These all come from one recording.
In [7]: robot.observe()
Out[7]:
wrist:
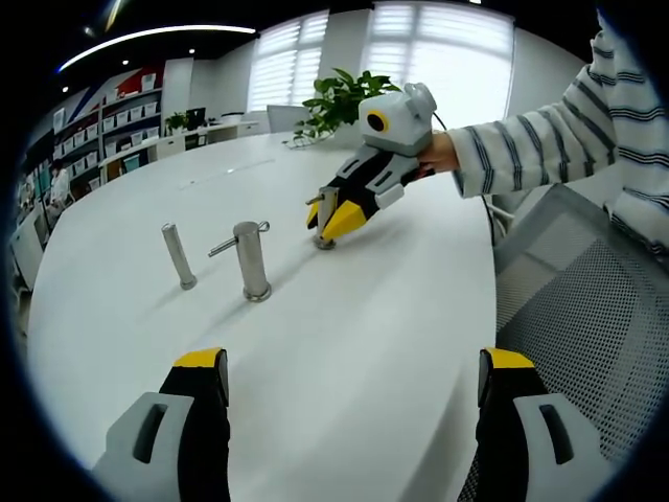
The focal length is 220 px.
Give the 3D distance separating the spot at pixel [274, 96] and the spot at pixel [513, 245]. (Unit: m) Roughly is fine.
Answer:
3.84 m
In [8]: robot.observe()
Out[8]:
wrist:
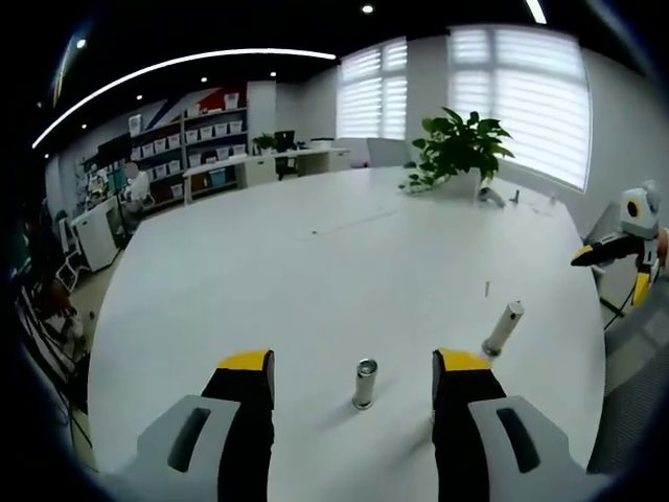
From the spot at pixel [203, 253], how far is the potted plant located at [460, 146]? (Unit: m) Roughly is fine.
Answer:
0.86 m
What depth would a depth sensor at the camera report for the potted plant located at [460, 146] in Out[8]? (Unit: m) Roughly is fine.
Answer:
0.68 m
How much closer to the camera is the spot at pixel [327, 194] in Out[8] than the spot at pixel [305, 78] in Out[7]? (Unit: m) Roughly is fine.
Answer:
1.66 m
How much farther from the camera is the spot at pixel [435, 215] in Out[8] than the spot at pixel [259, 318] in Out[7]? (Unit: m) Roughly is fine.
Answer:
0.40 m
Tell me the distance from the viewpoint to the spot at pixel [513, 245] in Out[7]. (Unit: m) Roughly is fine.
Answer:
0.28 m
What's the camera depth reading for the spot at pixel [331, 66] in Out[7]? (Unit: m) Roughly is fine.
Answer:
2.07 m
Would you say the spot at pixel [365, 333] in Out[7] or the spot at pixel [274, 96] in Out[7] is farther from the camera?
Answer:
The spot at pixel [274, 96] in Out[7]
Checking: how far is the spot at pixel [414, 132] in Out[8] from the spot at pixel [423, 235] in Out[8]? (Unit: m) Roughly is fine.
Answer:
2.68 m
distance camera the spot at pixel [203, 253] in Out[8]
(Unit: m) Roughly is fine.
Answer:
0.37 m
